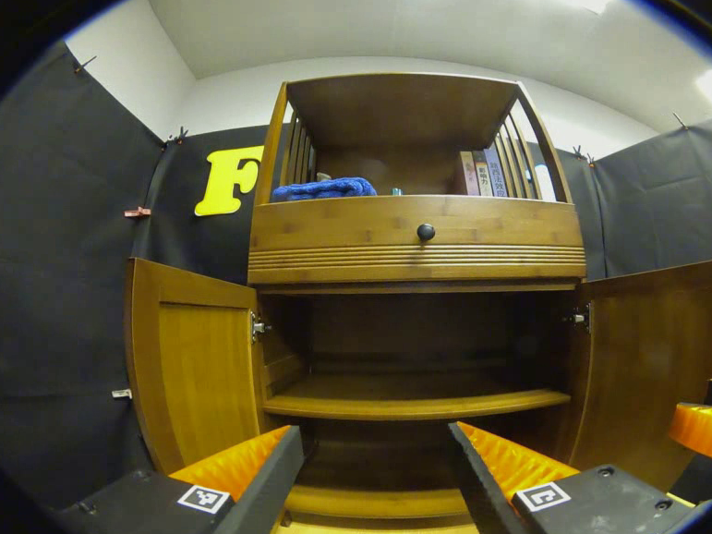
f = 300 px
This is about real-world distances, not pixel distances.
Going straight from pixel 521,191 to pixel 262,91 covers 132.4 centimeters.
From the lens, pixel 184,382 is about 22.8 centimeters away.
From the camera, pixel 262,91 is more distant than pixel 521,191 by 55.2 centimeters.
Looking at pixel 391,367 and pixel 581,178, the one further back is pixel 581,178.
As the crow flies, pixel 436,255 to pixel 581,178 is 116.5 centimeters.
